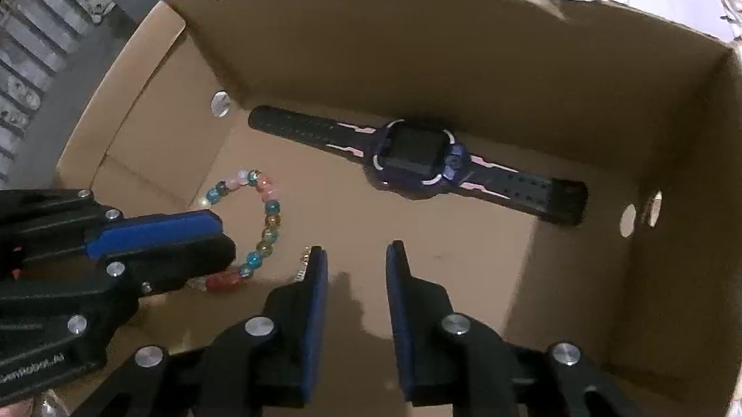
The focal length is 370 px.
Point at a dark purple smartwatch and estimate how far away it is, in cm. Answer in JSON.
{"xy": [418, 159], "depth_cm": 19.8}
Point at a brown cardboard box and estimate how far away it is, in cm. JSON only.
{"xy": [614, 97], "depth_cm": 12.2}
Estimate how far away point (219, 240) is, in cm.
13.7
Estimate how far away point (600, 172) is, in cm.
16.9
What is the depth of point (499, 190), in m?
0.18
